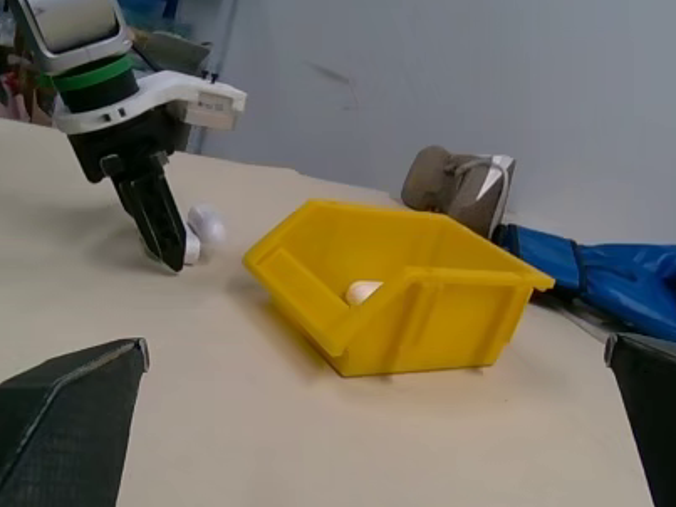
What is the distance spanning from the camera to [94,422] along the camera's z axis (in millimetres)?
81

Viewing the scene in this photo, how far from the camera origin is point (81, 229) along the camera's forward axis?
509 mm

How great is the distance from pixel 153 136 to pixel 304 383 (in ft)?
0.63

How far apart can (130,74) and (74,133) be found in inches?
2.04

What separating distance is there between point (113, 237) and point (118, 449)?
449 millimetres

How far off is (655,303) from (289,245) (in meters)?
0.46

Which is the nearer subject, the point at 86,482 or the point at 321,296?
the point at 86,482

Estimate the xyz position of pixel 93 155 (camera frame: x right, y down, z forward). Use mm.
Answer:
(-160, -64, 435)

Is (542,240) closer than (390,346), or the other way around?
(390,346)

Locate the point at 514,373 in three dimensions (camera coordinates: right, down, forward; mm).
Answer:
(143, 97, 529)

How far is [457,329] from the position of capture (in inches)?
18.13

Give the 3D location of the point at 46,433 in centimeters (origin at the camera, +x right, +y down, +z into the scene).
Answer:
(-3.0, 1.9, 6.8)

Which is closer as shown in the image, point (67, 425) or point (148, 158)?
point (67, 425)

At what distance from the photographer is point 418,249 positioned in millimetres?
568

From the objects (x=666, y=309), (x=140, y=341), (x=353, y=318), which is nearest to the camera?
(x=140, y=341)

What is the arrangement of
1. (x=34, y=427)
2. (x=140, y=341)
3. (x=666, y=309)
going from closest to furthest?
(x=34, y=427), (x=140, y=341), (x=666, y=309)

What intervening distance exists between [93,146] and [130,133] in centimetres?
2.5

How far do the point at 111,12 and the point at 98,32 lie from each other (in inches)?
0.57

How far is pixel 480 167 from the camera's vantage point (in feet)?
2.81

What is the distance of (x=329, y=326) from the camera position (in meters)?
0.42

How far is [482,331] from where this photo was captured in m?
0.48

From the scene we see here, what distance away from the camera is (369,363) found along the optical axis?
429 millimetres

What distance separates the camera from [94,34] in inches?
16.01
